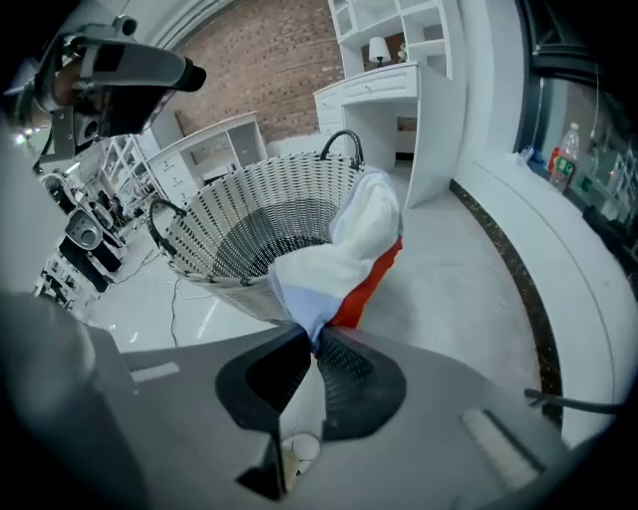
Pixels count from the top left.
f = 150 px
Question: What is the depth value of pixel (213, 166) in cm? Roughly is fine. Digits only.
Answer: 153

Question: Camera-to-laundry basket at (250, 214) range in cm? Roughly is fine. Digits only.
Answer: 43

Question: What depth would a depth sensor at the camera report for pixel (392, 317) in cm? Roughly is fine. Digits only.
Answer: 44

